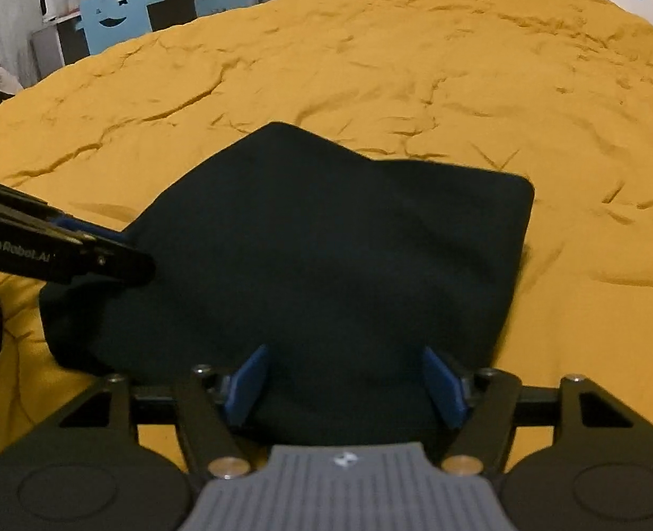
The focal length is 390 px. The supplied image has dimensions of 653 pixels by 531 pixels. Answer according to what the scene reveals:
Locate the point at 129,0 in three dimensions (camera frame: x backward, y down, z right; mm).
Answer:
(-1479, -1315, -1016)

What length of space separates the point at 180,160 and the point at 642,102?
738 millimetres

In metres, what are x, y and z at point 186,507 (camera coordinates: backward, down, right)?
(-0.048, 0.036, -0.021)

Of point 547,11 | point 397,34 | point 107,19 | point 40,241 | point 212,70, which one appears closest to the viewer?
point 40,241

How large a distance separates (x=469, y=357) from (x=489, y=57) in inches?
27.57

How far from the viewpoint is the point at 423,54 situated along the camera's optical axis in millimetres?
647

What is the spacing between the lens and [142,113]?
0.491 meters

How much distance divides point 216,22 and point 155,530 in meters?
1.050

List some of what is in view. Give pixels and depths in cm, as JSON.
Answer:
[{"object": "orange bedspread", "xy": [511, 87], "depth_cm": 49.1}, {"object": "blue chair", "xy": [113, 18], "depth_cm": 149.4}]

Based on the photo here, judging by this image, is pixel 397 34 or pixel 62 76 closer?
pixel 62 76

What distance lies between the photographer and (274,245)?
0.198 m

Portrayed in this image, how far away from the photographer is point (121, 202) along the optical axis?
0.283 meters

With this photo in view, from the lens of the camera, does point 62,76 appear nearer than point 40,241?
No

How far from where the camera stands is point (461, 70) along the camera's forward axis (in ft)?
1.833

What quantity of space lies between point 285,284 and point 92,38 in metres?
2.079

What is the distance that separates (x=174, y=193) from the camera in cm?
24.8

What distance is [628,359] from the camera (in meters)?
0.151

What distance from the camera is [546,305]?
0.628ft
